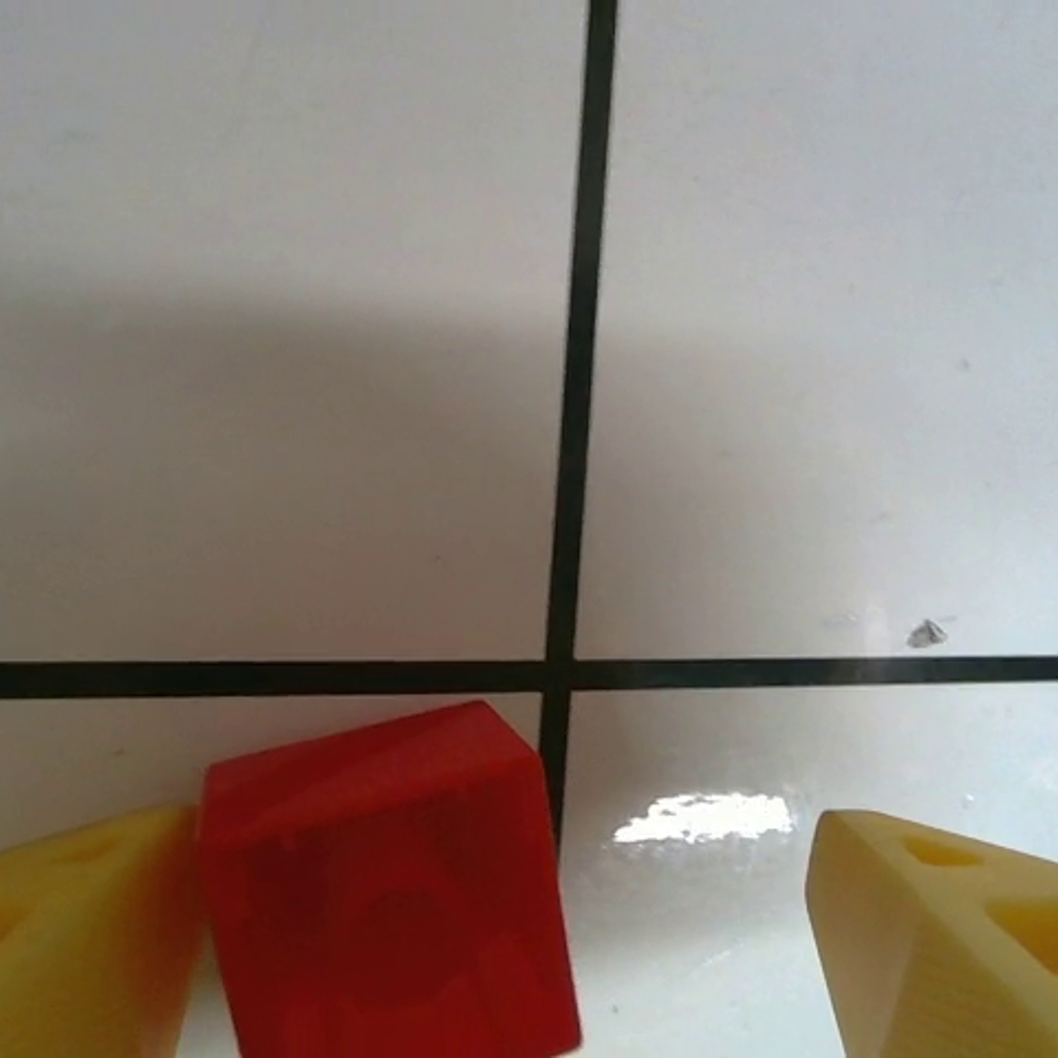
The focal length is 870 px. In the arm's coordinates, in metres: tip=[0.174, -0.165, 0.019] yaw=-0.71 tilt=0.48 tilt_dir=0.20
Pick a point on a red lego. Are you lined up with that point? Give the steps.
Red lego: at (380, 871)
Going straight down, the gripper lands at: (509, 851)
Error right in the picture ≈ -0.015 m
Error up in the picture ≈ 0.005 m, after correcting for the viewing angle (in raw pixels, the point is below the landing spot)
Picture right, in the arm's axes = (cos(yaw), sin(yaw)) = (cos(-0.71), sin(-0.71)) = (0.758, -0.652)
Picture up, in the arm's axes = (-sin(yaw), cos(yaw)) = (0.652, 0.758)
Move = error right * picture right + error up * picture up = -0.015 * (0.758, -0.652) + 0.005 * (0.652, 0.758) = (-0.008, 0.014) m
Target = tip + move = (0.174, -0.165) + (-0.008, 0.014) = (0.166, -0.151) m
Length of the move = sqrt((-0.008)^2 + 0.014^2) = 0.016 m
Lined up (within 0.02 m)? 0.016 < 0.02, so yes
